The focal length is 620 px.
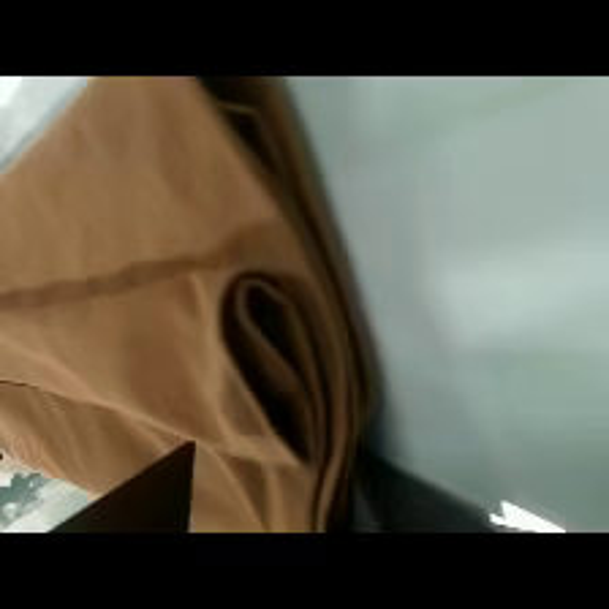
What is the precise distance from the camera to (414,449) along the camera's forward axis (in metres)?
0.16

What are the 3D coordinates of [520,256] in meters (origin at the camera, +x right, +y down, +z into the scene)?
(0.049, -0.016, 0.119)

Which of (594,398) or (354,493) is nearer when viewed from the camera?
(594,398)

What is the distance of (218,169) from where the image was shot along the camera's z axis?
169 mm

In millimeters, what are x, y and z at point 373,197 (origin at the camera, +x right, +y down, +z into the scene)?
(24, -31, 138)

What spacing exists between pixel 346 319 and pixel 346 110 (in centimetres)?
5.1

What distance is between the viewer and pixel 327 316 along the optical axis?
0.16 meters

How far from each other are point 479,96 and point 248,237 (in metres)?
0.07

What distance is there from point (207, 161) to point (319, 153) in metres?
0.04

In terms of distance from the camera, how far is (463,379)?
0.463ft

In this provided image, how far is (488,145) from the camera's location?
0.375 ft

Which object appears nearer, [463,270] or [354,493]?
[463,270]

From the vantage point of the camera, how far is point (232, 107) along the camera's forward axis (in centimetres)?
15.7

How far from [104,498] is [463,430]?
8.7 cm

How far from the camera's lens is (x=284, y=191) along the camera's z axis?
0.15 metres

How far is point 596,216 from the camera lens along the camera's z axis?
106 mm

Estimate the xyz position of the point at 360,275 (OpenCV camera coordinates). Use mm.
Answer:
(23, -15, 151)

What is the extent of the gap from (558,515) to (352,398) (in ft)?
0.18

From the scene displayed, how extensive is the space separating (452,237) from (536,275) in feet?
0.06

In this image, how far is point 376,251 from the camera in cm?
14.4

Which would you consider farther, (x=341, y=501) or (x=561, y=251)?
(x=341, y=501)
